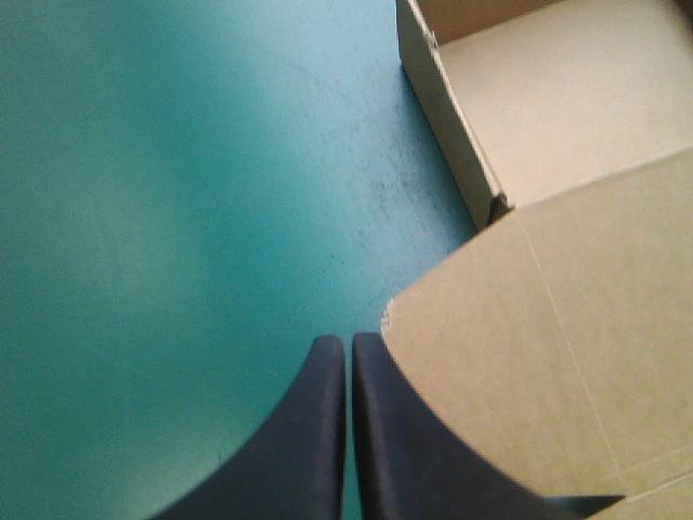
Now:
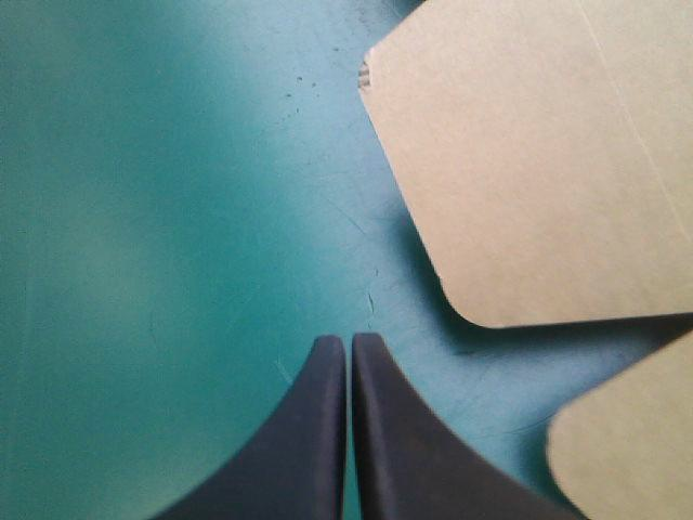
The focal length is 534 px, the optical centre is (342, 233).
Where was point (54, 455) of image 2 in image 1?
out of view
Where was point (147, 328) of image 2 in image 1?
hidden
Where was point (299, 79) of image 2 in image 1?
[331, 258]
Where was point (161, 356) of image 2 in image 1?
hidden
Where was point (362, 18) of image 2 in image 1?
[381, 205]
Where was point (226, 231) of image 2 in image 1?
hidden
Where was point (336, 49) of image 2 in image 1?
[360, 232]
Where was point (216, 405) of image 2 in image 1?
out of view
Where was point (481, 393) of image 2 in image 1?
out of view
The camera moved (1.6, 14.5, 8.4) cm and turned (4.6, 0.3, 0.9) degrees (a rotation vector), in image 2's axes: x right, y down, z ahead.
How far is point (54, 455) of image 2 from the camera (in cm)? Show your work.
Match in image 1: out of view, so can't triangulate
Depth by eye ≈ 25.7 cm
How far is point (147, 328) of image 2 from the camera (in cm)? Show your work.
Match in image 1: hidden, so can't triangulate
Depth by eye ≈ 27.6 cm
